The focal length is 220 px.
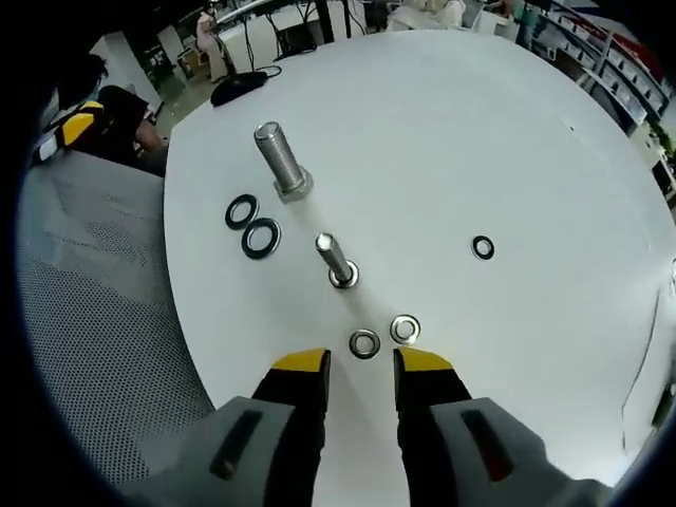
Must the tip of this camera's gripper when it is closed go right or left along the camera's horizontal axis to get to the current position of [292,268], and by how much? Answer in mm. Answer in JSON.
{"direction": "left", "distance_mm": 56}

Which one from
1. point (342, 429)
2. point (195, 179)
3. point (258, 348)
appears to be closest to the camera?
point (342, 429)

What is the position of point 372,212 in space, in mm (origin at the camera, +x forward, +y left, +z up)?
(167, -14, 30)

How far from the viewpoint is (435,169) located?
177 millimetres

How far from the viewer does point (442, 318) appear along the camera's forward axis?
0.14 metres

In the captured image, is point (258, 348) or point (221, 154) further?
point (221, 154)

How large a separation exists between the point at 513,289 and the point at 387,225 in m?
0.11

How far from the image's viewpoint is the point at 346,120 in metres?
0.21

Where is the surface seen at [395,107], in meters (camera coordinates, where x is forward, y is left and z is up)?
(0.215, -0.048, 0.168)

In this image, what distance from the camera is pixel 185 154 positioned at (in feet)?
0.79

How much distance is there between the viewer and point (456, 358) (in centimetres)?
12.4

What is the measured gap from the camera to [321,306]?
0.15m

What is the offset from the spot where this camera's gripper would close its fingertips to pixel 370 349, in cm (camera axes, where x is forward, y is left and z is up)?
(0.6, 0.1, -0.6)

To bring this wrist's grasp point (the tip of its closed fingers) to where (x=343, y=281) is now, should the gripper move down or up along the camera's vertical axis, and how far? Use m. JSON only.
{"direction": "up", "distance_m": 0.037}

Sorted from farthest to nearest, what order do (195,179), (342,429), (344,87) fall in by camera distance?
1. (344,87)
2. (195,179)
3. (342,429)

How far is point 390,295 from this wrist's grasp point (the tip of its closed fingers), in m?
0.03

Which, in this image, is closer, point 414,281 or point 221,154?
point 414,281

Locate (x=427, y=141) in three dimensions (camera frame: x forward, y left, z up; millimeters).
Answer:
(191, -71, 109)

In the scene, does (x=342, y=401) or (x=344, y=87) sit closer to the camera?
(x=342, y=401)

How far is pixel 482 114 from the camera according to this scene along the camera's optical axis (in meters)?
0.20

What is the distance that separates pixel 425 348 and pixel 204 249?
7.89 inches

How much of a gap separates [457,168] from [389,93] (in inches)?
5.69

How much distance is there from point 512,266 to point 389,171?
12.8 centimetres

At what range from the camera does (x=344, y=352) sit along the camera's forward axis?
0.13 metres

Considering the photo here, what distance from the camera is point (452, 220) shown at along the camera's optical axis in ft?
0.52

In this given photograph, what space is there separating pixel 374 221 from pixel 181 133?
40.6 centimetres

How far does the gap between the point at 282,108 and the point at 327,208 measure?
185 millimetres
